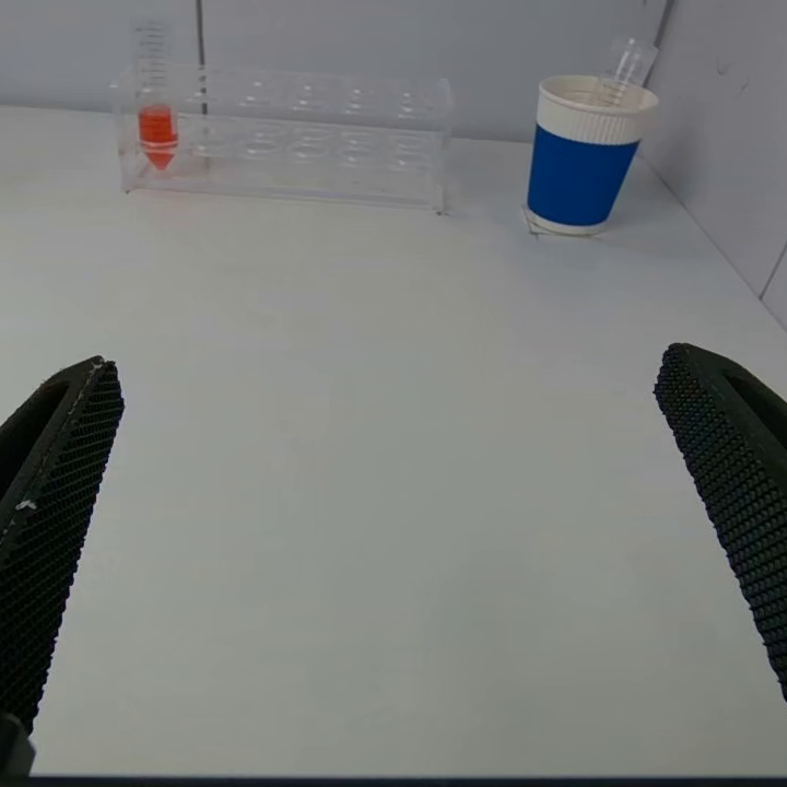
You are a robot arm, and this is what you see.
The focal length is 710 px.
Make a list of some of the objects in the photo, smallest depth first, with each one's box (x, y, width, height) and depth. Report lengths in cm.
1. blue paper cup: [526, 75, 132, 160], 46.0 cm
2. clear test tube: [133, 19, 46, 152], 50.5 cm
3. clear test tube rack: [111, 63, 342, 150], 53.4 cm
4. clear test tube: [588, 36, 70, 72], 61.9 cm

